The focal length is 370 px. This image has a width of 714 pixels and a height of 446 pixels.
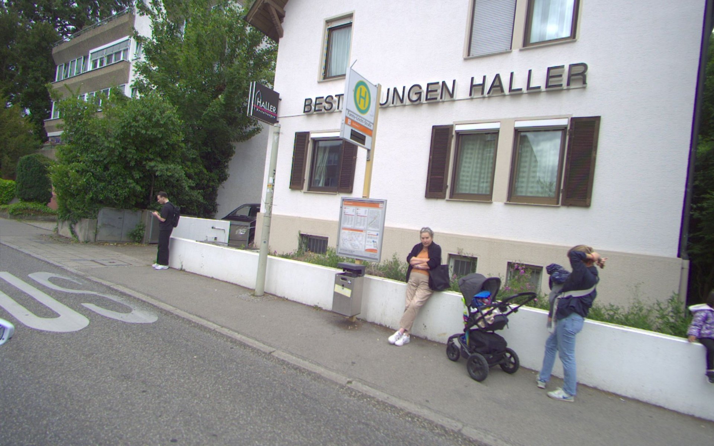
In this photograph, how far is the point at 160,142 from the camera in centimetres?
1182

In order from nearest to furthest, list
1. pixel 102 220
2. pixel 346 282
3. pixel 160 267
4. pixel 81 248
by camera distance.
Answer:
pixel 346 282, pixel 160 267, pixel 81 248, pixel 102 220

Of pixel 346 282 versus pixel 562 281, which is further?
pixel 346 282

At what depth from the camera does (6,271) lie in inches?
262

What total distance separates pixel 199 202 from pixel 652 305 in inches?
595

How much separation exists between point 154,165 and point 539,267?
1122 cm

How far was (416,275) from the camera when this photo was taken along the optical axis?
510 centimetres

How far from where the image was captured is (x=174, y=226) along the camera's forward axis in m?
8.52

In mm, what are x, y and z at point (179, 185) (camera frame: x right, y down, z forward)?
(-6655, -1687, 13598)

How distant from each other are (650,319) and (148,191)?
1410 cm

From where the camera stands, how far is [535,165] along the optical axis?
771 centimetres

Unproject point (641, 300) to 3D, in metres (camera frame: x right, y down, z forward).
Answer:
(4.34, 1.00, 5.63)

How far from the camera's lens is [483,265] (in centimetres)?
770

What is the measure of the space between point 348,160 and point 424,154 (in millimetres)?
2131

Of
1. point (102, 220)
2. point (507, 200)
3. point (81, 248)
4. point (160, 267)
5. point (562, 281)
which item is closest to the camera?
point (562, 281)

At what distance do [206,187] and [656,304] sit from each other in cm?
1552

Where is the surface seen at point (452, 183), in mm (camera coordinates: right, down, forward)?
(2115, -1092, 8315)

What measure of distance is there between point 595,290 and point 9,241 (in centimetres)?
1388

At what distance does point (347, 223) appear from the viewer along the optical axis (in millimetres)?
5693

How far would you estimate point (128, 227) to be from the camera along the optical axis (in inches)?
481

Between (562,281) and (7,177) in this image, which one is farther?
(7,177)

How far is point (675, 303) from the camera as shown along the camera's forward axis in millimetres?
5243

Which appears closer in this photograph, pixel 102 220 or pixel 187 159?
pixel 102 220
